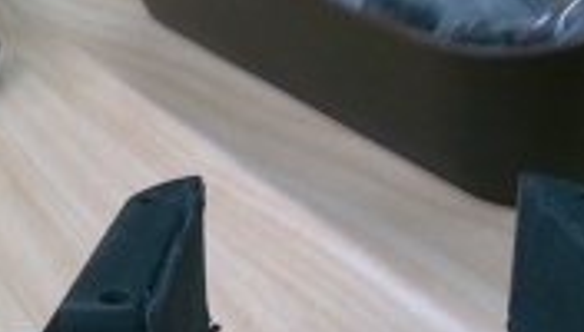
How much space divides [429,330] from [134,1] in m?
0.228

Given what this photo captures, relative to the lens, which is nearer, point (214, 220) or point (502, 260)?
point (502, 260)

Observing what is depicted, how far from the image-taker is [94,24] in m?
0.346

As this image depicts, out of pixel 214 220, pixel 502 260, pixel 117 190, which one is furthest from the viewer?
pixel 117 190

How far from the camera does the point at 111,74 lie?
317mm

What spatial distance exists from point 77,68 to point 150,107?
2.26 inches

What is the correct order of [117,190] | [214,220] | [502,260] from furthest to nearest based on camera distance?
[117,190], [214,220], [502,260]

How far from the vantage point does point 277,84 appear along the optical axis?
0.270 m

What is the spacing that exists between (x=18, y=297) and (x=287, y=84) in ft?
0.394

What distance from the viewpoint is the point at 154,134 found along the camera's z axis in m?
0.281

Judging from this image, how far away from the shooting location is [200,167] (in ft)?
0.856

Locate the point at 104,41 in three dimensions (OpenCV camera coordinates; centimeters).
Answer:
(-8.6, -5.7, 33.5)

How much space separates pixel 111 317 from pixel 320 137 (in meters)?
0.185

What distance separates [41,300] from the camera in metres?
0.246

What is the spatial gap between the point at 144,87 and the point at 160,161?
4.6 cm

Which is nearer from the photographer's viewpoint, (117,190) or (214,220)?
(214,220)

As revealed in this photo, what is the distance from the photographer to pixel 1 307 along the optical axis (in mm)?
250

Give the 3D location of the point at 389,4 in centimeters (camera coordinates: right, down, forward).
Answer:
(2.6, -4.3, 19.3)

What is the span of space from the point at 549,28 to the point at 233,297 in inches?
4.66

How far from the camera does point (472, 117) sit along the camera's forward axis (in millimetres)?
183

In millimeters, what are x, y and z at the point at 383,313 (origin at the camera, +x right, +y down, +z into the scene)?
(26, 41, 201)

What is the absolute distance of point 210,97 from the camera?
283mm
